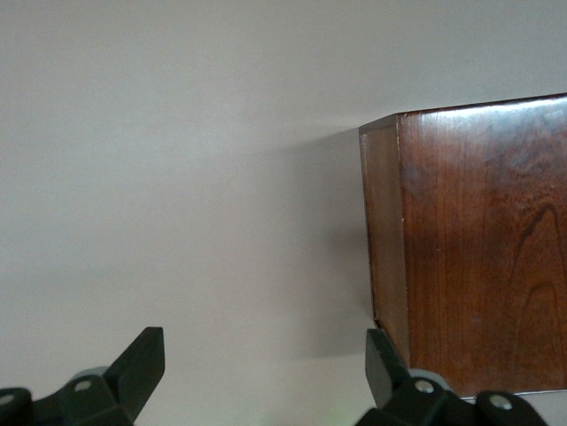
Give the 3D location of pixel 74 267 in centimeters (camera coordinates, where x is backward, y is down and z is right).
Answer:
(-61.8, 9.2, -38.4)

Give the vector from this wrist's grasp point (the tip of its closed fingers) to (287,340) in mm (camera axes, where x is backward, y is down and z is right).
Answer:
(-469, 166, 12)

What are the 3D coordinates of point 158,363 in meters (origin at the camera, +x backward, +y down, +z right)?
(-0.146, 0.063, -0.055)

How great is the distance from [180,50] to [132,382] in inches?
21.70

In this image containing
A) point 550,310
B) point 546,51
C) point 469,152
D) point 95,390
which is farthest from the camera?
point 546,51

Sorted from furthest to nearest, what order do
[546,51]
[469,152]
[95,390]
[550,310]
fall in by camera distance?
[546,51]
[550,310]
[469,152]
[95,390]

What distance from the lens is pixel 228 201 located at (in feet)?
1.938

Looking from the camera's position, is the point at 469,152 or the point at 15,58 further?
the point at 15,58

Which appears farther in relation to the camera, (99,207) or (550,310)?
(99,207)

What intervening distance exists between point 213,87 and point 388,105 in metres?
0.287

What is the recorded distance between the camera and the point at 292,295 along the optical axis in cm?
61.8

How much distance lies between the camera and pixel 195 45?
0.547 m

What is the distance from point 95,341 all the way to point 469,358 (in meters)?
0.629

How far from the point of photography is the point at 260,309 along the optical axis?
0.624 m

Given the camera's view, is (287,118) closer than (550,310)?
No

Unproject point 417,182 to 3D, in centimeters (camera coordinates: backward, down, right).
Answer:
(-36.7, -3.7, 14.1)

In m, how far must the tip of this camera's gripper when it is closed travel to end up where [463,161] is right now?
0.304

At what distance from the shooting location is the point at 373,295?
0.608 m

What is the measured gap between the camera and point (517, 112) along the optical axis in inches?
13.84

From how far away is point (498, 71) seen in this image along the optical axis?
54.4 centimetres

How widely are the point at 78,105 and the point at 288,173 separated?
36.8 centimetres

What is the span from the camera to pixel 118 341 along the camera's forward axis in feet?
2.105

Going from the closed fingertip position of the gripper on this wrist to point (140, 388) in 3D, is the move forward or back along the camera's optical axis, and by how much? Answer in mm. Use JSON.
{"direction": "back", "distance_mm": 37}

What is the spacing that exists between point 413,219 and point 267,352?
404 millimetres

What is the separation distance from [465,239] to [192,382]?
21.71 inches

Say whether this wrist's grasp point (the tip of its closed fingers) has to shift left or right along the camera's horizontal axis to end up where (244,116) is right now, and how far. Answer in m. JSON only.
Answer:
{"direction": "left", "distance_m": 0.059}

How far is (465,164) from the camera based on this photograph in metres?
0.362
